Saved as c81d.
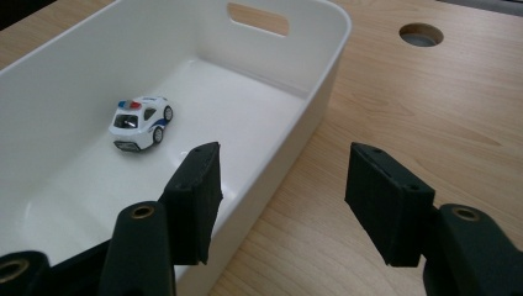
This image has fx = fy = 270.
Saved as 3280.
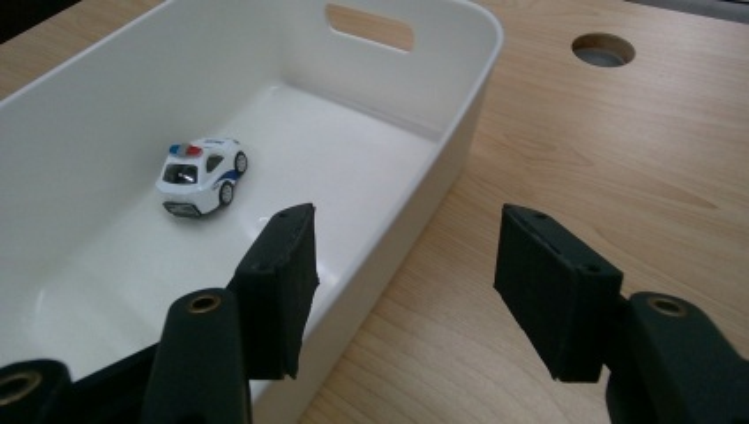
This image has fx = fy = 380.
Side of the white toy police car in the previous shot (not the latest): left.
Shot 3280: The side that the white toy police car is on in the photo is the left.
